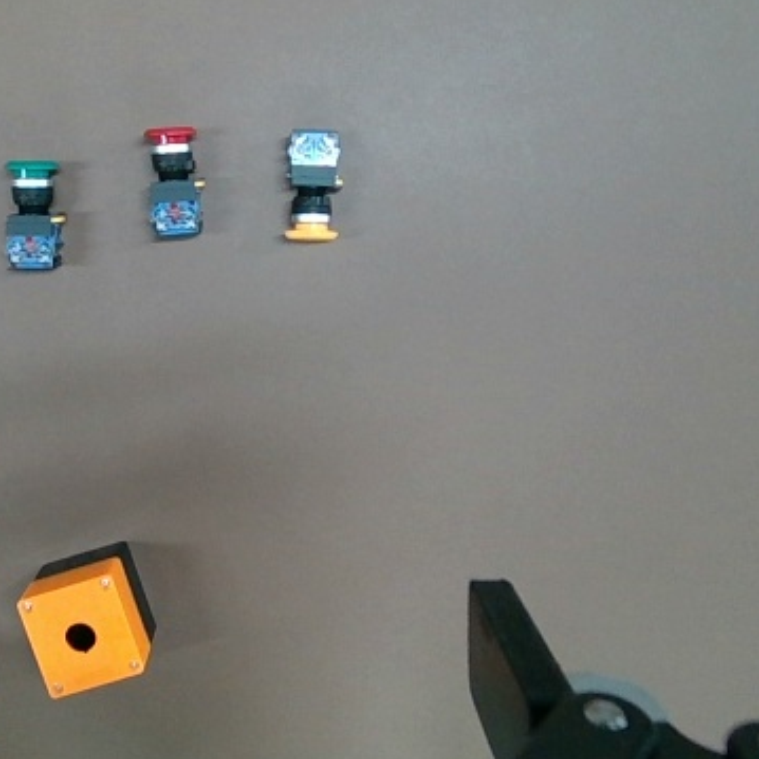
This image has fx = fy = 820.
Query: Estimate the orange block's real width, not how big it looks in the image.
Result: 8.6 cm
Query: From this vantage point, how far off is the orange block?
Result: 58.0 cm
